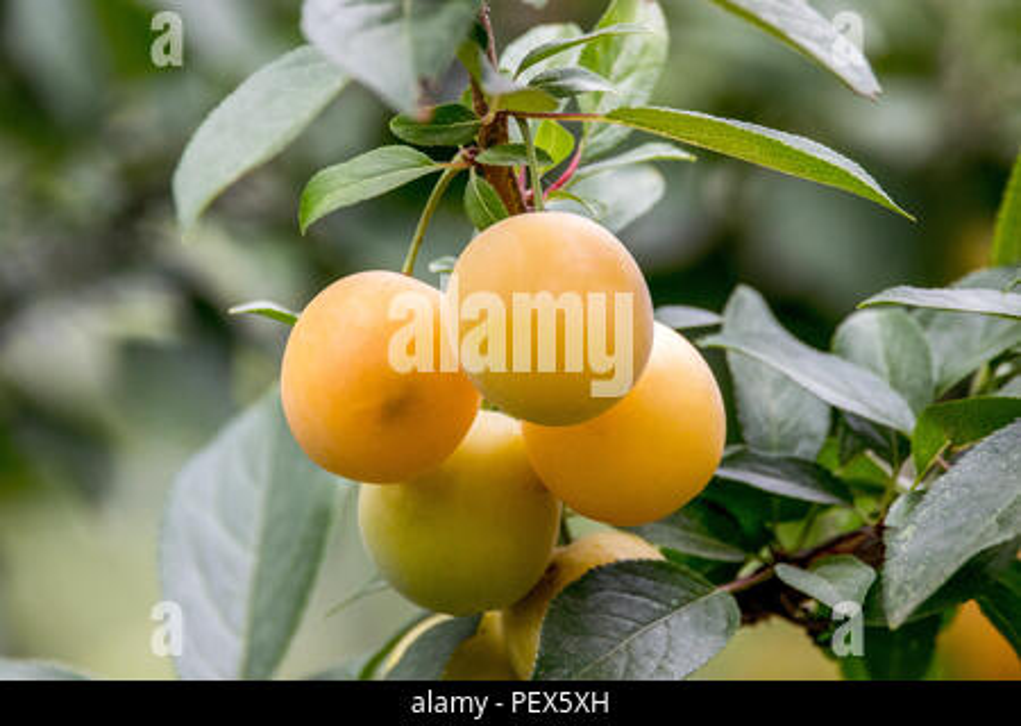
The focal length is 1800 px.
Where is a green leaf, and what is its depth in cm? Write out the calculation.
Location: (758, 148)
Opposite edges: (606, 114), (913, 218)
Apparent size = sqrt((913 - 606)^2 + (218 - 114)^2) = 324 px
True size: about 4.8 cm
Depth = focal length * true size / apparent size = 1800 * 4.8 / 324 = 26.7 cm
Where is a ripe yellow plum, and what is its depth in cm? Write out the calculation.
Location: (550, 316)
Opposite edges: (507, 218), (595, 414)
Apparent size = sqrt((595 - 507)^2 + (414 - 218)^2) = 215 px
True size: about 3.1 cm
Depth = focal length * true size / apparent size = 1800 * 3.1 / 215 = 26.0 cm
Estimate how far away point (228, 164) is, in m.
0.25
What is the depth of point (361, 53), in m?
0.23
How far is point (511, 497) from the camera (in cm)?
29.9
